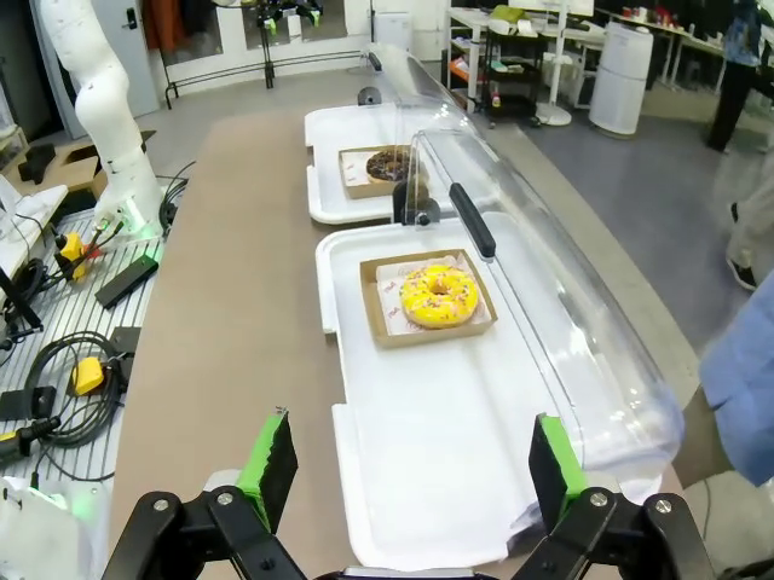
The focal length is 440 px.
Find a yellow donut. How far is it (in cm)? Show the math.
Location: (439, 295)
Edge pixels: (400, 296), (478, 296)
Size in pixels = 478 - 400 = 78 px
Physical size ≈ 9.2 cm
Distance from the camera = focal length * physical size / size in pixels = 440 * 9.2 / 78 = 51.9 cm
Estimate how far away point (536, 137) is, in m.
2.800
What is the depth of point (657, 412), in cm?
26.1
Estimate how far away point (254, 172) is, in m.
0.807
